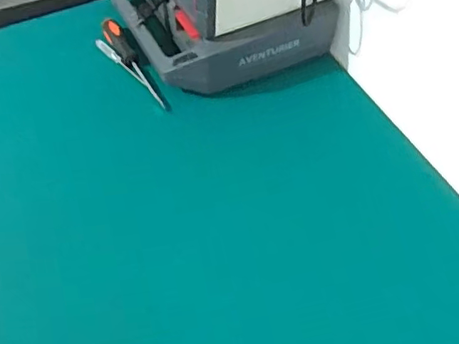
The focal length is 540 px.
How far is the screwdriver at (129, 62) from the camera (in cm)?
74.0
